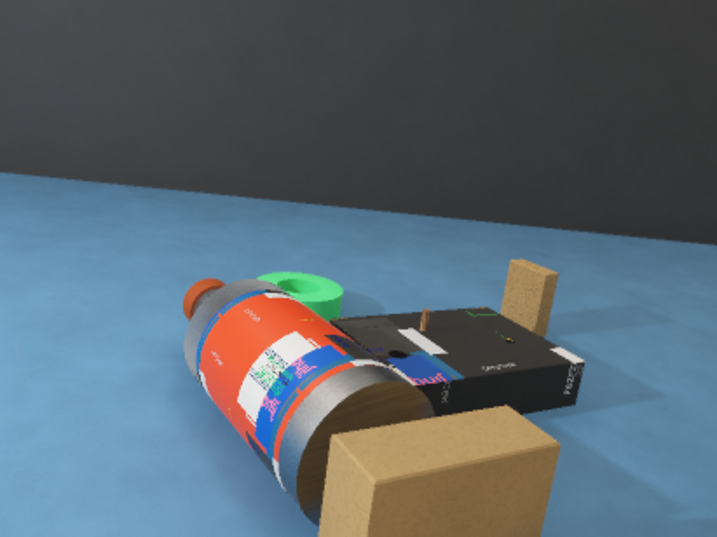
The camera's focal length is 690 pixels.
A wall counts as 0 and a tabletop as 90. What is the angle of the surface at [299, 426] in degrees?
27
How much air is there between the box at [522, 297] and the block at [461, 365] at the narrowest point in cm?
4.9
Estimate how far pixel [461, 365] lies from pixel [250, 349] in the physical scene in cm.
12.9
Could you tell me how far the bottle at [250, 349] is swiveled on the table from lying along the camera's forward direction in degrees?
35
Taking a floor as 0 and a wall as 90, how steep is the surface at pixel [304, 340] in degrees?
15
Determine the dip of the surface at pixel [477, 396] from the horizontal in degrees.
90
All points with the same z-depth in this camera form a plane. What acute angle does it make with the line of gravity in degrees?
16
